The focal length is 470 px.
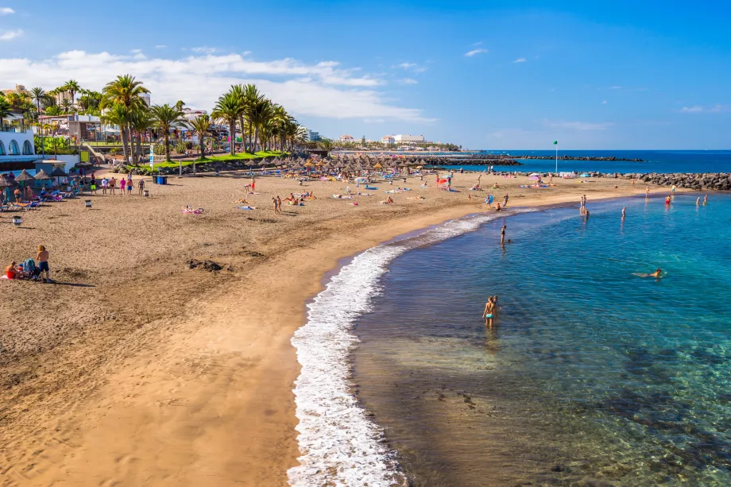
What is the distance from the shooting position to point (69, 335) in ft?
38.1

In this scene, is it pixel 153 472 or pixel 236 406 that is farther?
pixel 236 406

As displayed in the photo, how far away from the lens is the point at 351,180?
60.0 m

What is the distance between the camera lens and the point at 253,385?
10.1m

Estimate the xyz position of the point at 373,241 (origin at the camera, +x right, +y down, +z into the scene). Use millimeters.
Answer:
(469, -89, 26156)

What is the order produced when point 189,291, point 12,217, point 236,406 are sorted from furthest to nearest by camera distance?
point 12,217 > point 189,291 > point 236,406

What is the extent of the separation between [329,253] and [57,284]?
1117 cm

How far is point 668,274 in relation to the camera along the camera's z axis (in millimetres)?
21109

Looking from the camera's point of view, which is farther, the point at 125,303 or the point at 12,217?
the point at 12,217

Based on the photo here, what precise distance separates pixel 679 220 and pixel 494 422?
127 ft

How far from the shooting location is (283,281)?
17.7 meters

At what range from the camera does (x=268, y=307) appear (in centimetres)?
1494

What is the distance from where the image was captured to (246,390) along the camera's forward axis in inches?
390

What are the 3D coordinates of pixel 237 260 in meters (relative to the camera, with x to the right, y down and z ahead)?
(-5.48, 0.72, 20.00)

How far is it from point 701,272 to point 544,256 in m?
6.93

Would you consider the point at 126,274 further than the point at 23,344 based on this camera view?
Yes

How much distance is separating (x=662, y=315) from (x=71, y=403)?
1700 centimetres

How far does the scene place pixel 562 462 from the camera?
8.11 meters

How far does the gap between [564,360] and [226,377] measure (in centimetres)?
842

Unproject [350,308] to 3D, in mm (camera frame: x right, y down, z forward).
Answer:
(-492, 2181, 15570)

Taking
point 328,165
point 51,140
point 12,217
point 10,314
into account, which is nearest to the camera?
point 10,314

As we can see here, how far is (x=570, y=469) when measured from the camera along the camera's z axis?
312 inches

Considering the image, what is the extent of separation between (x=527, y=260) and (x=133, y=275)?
17.8 meters
